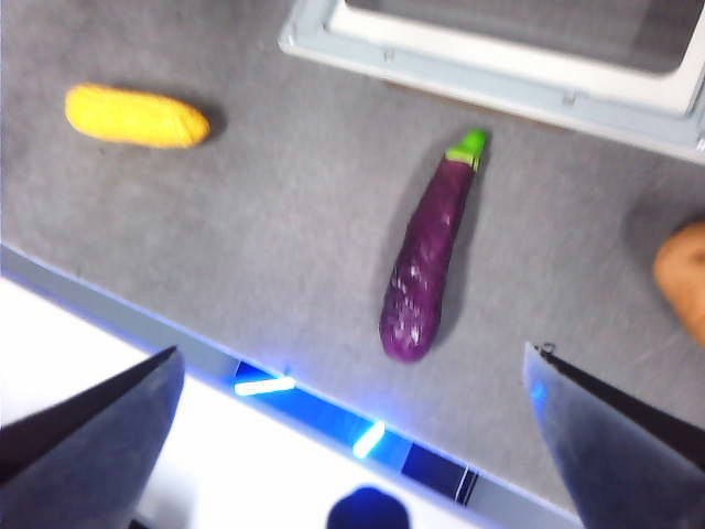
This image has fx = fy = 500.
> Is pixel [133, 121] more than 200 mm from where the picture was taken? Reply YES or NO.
YES
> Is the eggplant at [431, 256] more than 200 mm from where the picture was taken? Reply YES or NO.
YES
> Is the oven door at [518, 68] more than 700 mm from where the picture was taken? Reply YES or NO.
NO
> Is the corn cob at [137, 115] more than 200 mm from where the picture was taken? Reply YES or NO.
YES
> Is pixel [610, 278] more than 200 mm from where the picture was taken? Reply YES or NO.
YES
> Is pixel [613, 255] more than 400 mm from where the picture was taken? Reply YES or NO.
NO
